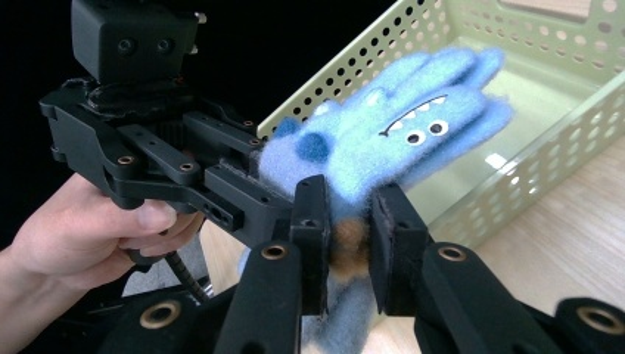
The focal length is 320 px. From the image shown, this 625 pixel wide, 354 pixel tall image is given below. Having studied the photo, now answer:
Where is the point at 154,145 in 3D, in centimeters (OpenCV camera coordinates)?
(-6.7, -1.3, 13.6)

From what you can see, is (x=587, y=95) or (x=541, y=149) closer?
(x=541, y=149)

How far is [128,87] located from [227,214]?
0.096 m

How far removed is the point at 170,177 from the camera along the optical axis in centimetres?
12.5

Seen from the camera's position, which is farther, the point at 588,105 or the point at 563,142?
the point at 563,142

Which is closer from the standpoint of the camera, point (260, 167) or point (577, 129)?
point (260, 167)

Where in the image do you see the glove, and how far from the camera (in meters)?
(398, 140), 0.094 meters

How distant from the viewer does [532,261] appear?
0.717ft

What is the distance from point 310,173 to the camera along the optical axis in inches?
4.33

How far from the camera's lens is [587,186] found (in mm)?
224

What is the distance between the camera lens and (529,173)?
19.8 cm

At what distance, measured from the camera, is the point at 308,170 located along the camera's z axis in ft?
0.364

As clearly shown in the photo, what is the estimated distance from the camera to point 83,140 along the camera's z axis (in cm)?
13.9

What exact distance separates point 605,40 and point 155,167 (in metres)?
0.301

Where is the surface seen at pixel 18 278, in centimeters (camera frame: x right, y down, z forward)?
(-17.5, 6.0, 19.0)

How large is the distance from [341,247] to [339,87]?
28.1 cm

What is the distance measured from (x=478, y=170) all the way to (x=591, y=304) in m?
0.236

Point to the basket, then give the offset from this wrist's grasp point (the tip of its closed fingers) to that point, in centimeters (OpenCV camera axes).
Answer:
[515, 67], offset (18.4, -11.1, 18.9)

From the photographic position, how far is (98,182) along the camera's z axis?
0.138 metres
